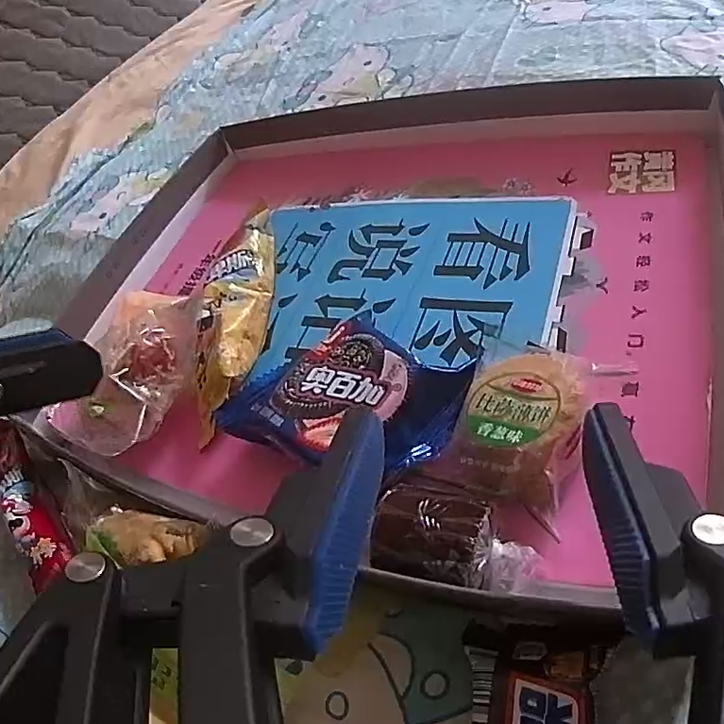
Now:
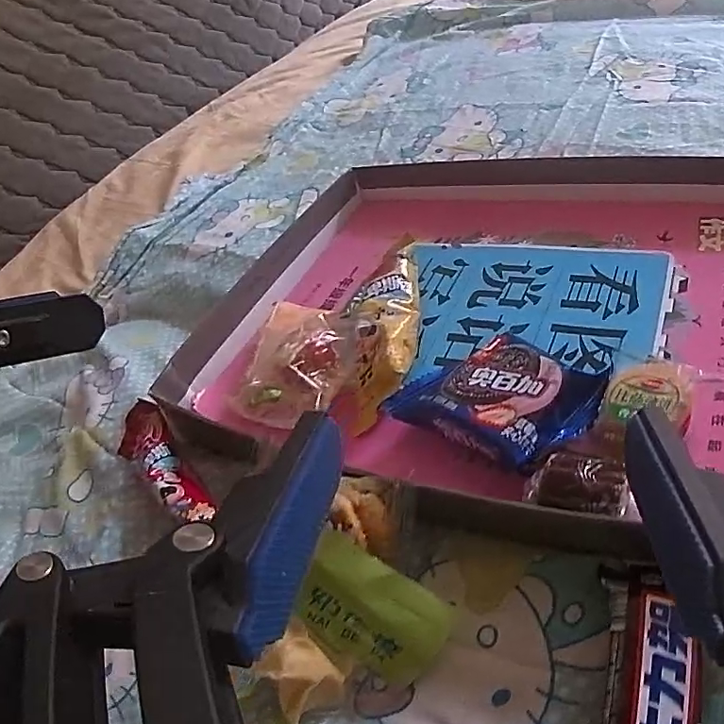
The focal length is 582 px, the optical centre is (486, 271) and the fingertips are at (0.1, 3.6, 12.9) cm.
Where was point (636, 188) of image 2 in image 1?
[537, 121]
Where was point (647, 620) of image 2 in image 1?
[516, 713]
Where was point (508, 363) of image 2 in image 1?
[348, 361]
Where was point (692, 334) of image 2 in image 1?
[595, 303]
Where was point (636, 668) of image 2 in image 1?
out of view
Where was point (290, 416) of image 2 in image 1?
[113, 437]
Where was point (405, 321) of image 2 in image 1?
[249, 307]
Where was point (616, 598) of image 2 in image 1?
[479, 679]
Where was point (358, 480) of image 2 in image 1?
[169, 520]
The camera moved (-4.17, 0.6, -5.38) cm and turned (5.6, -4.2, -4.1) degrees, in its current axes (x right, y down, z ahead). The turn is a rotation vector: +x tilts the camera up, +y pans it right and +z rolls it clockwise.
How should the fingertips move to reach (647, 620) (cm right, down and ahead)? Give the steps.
Match in image 1: (516, 713)
Lens distortion: too large to triangulate
Depth by eye ≈ 14.7 cm
Right of the camera ≈ 4.8 cm
Down from the camera ≈ 10.5 cm
Offset = (right, down, depth) − fingertips = (4.8, 10.5, 14.7) − (0.1, 3.6, 12.9) = (4.7, 6.9, 1.8) cm
Would closing now pinch that exact spot? no
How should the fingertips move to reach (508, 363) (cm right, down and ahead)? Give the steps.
Match in image 1: (348, 361)
Lens distortion: small
With the camera's turn undone = (348, 361) rotated by (-5.6, 4.2, 4.1) degrees = (382, 410)
Shift in x = 382 − 508 = -126 px
Pixels from centre = 382 − 486 = -104 px
Depth = (focal length × move right − pixels from centre × move ahead) / shift = (582 × (-4.17) − (-104) × (-5.38)) / (-126) = (-2426.94 − 559.52) / (-126) = -2986.46 / (-126) = 23.7 cm
Right of the camera = (x − centre x) × depth / focal length = (508 − 486) × 23.7 / 582 = 0.9 cm
Down from the camera = (y − centre y) × depth / focal length = (363 − 271) × 23.7 / 582 = 3.7 cm
Offset = (right, down, depth) − fingertips = (0.9, 3.7, 23.7) − (0.1, 3.6, 12.9) = (0.8, 0.1, 10.8) cm
Would closing now pinch that exact spot? no
